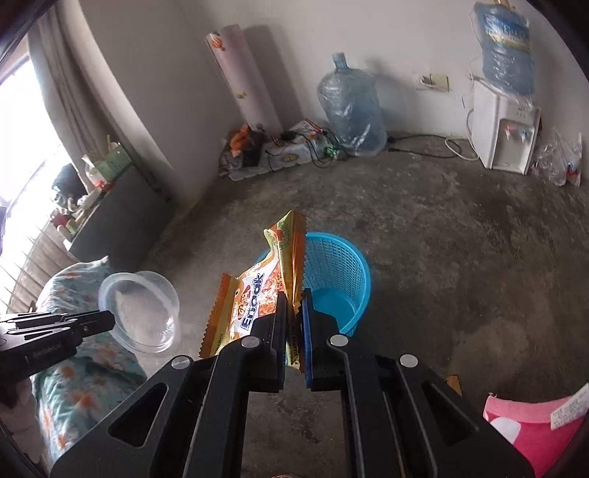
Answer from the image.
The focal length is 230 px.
The vector from the spot at pixel x=265, y=341 to the Enaak noodle packet at x=265, y=290 has a length of 6 centimetres.
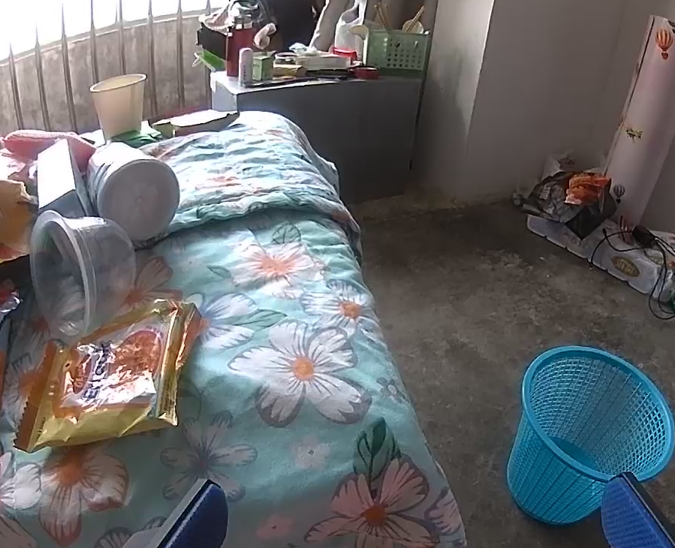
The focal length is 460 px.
The vector from the spot at pixel x=560, y=219 to the blue bin at x=588, y=434 has a length of 70 centimetres.
